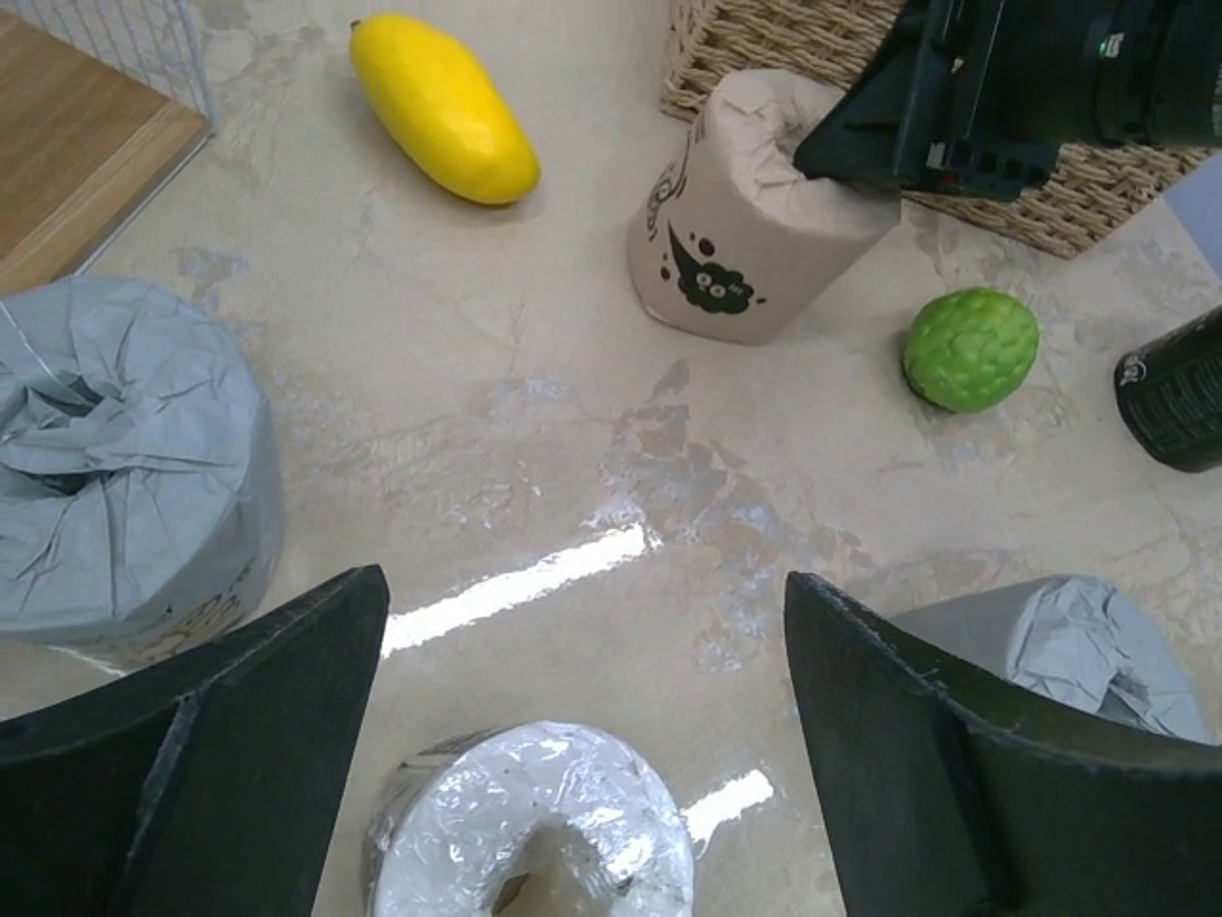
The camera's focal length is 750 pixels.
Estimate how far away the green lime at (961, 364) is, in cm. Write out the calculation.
Real span ≈ 7.2 cm
Edges: (941, 406), (998, 293)
Apparent span = √((998 − 941)² + (406 − 293)²) = 127 px
Depth = focal length × real span / apparent span = 750 × 7.2 / 127 = 42.5 cm
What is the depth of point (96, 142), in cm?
35.1
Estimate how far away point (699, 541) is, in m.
0.390
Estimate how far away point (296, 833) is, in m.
0.108
